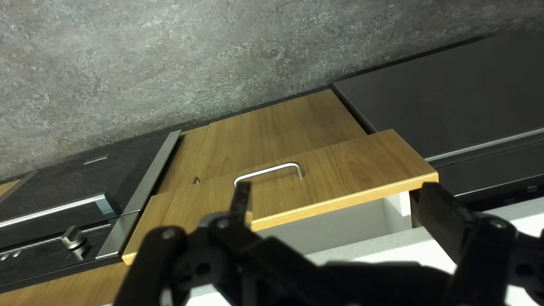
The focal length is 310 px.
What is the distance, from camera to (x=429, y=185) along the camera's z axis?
153 millimetres

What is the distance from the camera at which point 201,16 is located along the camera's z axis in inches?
42.83

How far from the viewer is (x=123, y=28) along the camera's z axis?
3.611 ft

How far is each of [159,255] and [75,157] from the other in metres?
1.466

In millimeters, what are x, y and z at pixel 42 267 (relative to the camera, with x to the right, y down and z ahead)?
(-460, 227, 623)

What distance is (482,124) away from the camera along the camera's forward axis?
615mm

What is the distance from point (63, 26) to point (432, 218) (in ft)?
4.380

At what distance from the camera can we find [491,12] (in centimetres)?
109.8

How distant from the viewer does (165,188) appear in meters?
0.796

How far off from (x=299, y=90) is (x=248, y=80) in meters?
0.199

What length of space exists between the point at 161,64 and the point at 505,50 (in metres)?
1.140

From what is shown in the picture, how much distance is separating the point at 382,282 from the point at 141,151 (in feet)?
3.519

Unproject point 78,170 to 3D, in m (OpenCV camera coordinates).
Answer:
(-0.659, 0.057, 1.057)

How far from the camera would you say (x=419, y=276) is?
0.298 ft

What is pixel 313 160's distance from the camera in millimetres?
536

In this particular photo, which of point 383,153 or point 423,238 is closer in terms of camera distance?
point 423,238

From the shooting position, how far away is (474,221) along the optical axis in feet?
0.408

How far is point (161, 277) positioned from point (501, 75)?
0.964 m

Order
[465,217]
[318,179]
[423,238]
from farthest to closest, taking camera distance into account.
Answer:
1. [318,179]
2. [423,238]
3. [465,217]

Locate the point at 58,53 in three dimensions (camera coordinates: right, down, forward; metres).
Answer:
(-0.780, -0.363, 1.135)

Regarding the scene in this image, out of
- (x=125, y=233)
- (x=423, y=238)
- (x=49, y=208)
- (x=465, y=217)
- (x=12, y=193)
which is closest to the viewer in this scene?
(x=465, y=217)

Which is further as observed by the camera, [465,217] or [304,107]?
[304,107]

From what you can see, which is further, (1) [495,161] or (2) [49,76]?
(2) [49,76]
